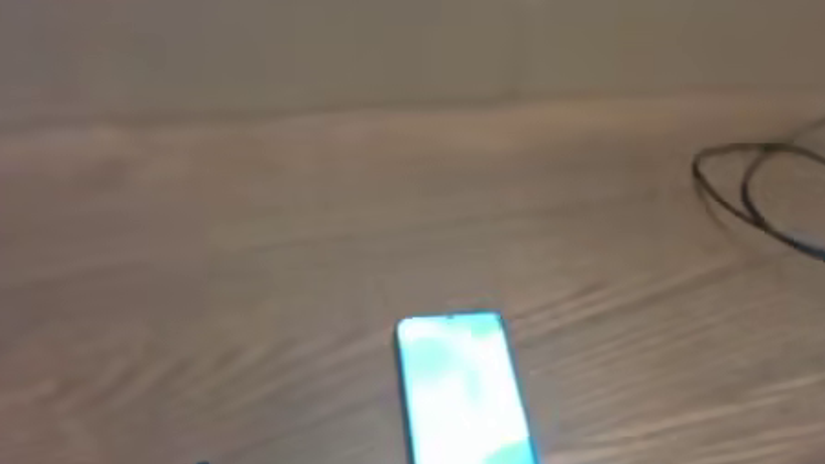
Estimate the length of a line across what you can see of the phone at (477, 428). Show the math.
Actual size: about 7.6 cm
Opposite edges: (407, 439), (526, 422)
Size in pixels = sqrt((526 - 407)^2 + (439 - 422)^2) = 120 px
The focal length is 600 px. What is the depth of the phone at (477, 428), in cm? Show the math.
Depth = focal length * actual size / size in pixels = 600 * 7.6 / 120 = 38.0 cm
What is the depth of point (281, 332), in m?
0.401
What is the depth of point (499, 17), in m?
0.555
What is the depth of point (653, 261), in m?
0.505
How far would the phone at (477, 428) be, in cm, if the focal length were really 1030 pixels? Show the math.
Depth = focal length * actual size / size in pixels = 1030 * 7.6 / 120 = 65.2 cm
